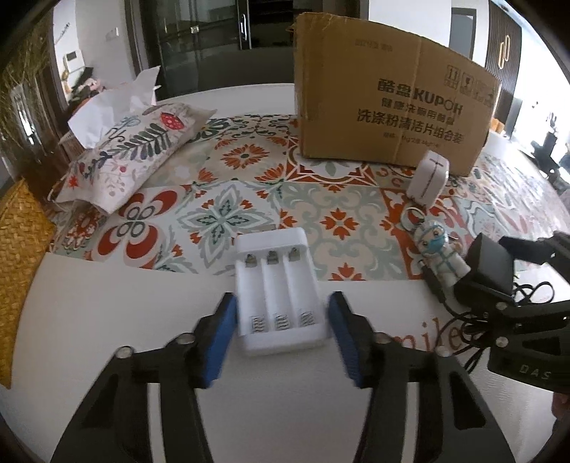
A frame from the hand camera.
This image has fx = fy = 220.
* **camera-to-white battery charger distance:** 119 millimetres
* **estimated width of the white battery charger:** 46 millimetres
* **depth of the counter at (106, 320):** 116 millimetres
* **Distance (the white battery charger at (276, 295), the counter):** 131 millimetres
